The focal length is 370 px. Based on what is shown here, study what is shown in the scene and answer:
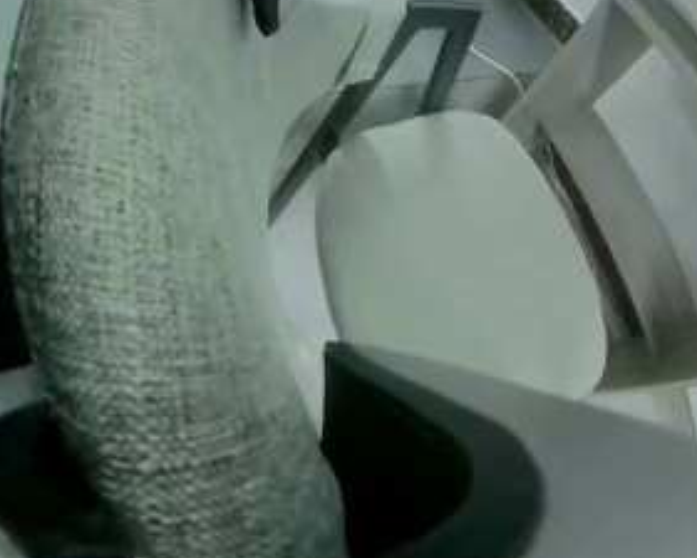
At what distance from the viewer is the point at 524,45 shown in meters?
0.902

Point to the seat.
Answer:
[455,246]

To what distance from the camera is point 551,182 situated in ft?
3.727

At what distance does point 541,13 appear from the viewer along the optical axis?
95.4 centimetres

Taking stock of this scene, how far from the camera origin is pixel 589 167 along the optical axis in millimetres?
843

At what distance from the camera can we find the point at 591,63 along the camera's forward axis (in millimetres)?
674

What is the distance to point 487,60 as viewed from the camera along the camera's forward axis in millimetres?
840
